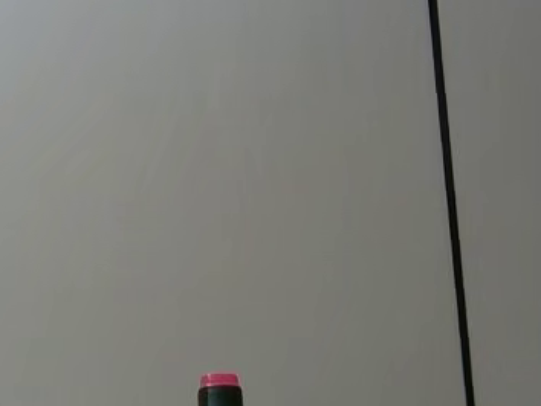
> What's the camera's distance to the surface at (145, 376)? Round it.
0.32m
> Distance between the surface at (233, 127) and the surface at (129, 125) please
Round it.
0.06m
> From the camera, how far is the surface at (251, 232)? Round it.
0.32m
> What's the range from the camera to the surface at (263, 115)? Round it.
0.32m
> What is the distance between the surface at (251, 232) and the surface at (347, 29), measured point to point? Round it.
0.11m
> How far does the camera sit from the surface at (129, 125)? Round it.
0.34m
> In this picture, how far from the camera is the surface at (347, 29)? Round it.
0.32m
